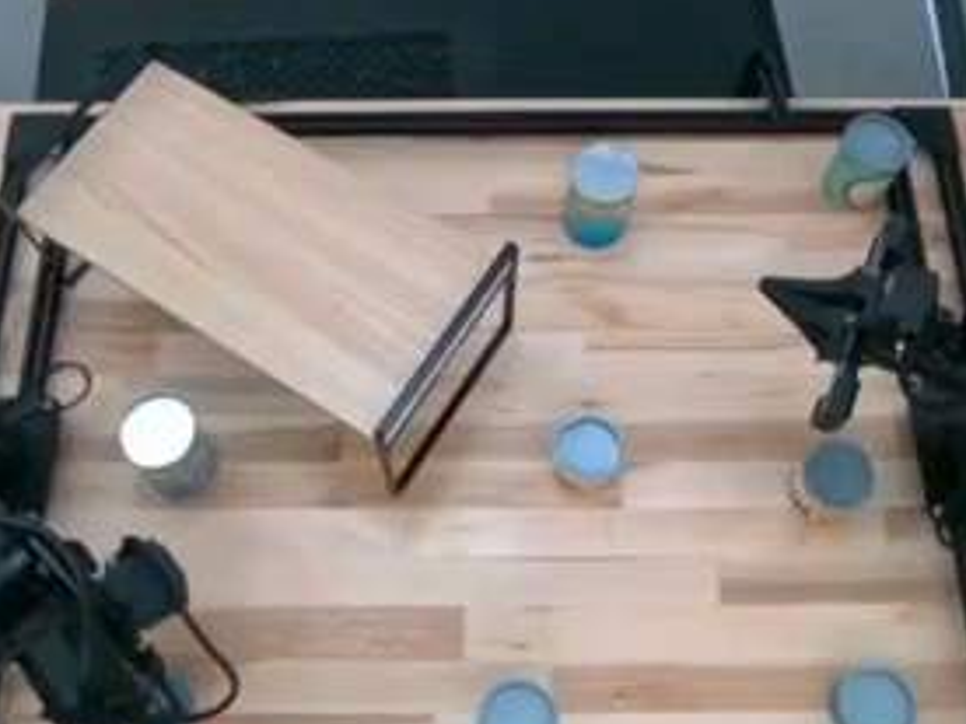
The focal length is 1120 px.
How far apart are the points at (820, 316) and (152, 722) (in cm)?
59.1
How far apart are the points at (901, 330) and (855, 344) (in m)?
0.066
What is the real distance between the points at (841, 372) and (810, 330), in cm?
6.6
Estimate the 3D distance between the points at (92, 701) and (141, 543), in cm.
16.2
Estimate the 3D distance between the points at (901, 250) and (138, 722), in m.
0.683
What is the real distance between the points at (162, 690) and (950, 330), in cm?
65.4
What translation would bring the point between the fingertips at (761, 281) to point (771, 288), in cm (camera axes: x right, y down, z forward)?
0.6, 0.6, -1.0
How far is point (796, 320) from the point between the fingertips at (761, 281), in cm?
4.2
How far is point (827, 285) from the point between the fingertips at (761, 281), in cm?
5.2
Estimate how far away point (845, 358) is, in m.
0.880
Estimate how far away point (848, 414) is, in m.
0.846
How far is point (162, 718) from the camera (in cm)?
80.0
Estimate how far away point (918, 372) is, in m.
0.874
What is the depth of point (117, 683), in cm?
71.3
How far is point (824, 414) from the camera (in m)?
0.855
